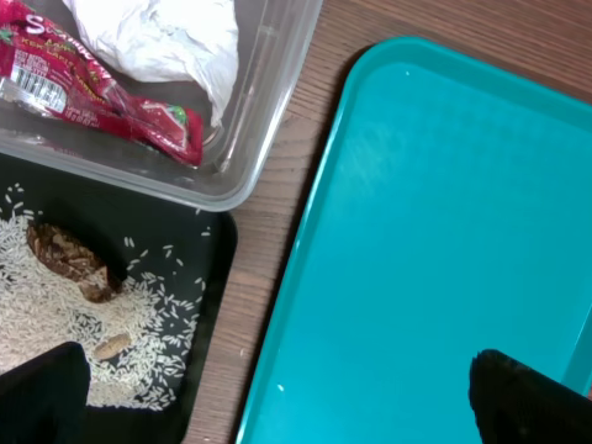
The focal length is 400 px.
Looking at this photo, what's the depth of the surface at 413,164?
roughly 31.6 cm

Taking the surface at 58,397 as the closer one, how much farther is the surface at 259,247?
roughly 22.3 cm

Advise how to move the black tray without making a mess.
keep it level and move slowly

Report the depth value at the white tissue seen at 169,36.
roughly 23.9 cm

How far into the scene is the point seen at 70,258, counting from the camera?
roughly 25.5 cm

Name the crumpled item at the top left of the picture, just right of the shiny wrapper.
crumpled white tissue or plastic

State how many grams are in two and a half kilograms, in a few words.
2,500 grams

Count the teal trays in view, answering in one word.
one

